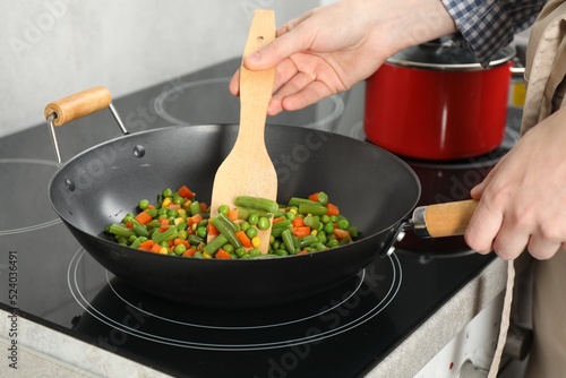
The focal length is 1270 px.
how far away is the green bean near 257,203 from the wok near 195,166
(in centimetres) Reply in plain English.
approx 13.2 centimetres
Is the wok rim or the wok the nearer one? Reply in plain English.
The wok rim, by the look of it.
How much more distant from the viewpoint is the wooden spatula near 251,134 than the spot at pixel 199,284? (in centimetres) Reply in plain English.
That's about 16.4 centimetres.
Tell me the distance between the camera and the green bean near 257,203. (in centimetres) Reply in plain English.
Approximately 116.6 centimetres.
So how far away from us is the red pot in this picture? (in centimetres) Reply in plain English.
It's about 135.4 centimetres away.
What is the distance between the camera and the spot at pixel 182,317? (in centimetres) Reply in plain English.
107.9 centimetres, roughly.
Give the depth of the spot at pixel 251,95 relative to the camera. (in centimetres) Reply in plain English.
Somewhere near 118.6 centimetres.
